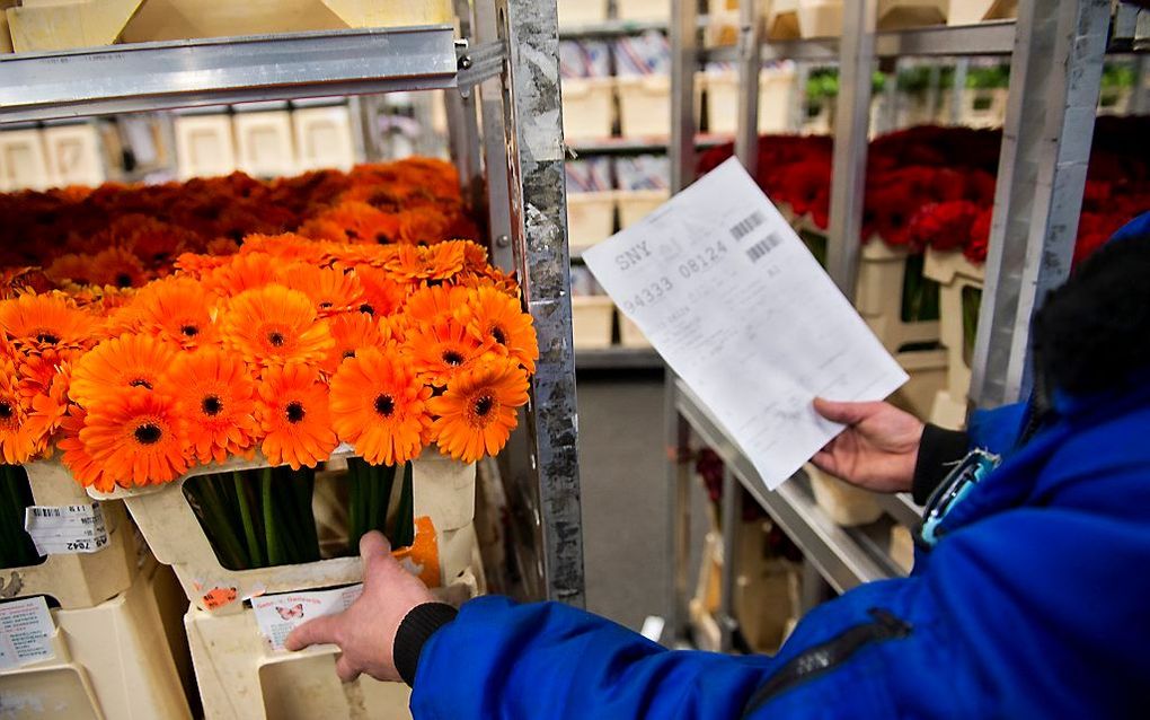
In this image, the depth of the black sleeve cuff at (x=417, y=635) is roughly 92.3 cm.
The distance from the camera to the spot at pixel (x=9, y=69) is 87.2 cm.
The depth at the spot at pixel (x=25, y=378) is 92.9 cm.
